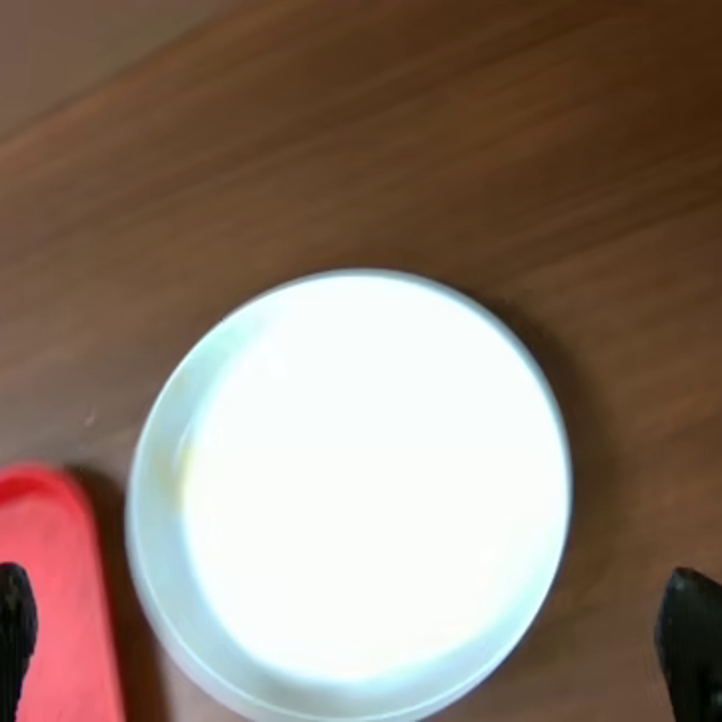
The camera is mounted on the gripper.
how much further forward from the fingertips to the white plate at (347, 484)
165 mm.

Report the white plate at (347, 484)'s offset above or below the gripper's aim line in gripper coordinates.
97 mm down.

